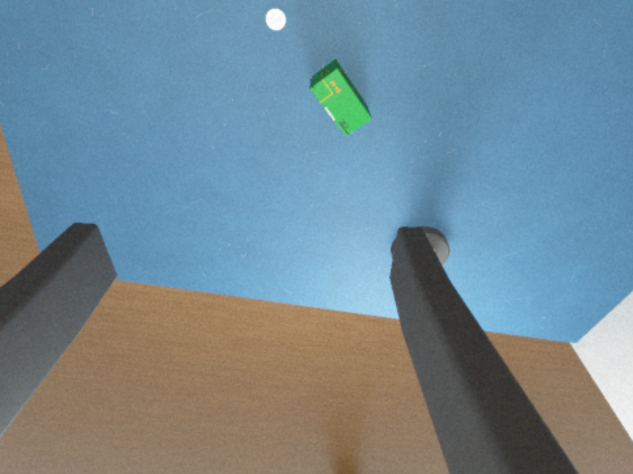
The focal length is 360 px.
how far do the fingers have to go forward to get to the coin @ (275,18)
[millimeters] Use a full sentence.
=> The coin @ (275,18) lies ahead of the gripper tips, along the gripper axis, by 336 millimeters.
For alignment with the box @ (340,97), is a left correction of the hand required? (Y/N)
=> N
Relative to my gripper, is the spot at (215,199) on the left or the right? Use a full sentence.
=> With respect to the fingers, the spot at (215,199) is located on the left.
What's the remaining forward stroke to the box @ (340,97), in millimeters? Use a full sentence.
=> To be level with the box @ (340,97), the gripper must still advance 299 millimeters.
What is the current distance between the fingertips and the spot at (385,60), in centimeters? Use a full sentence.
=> The distance from the fingertips to the spot at (385,60) is 35.4 centimeters.
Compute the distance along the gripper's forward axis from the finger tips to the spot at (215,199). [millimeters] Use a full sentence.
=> The forward offset of the spot at (215,199) from the gripper's fingertips along the gripper's pointing direction is 347 millimeters.
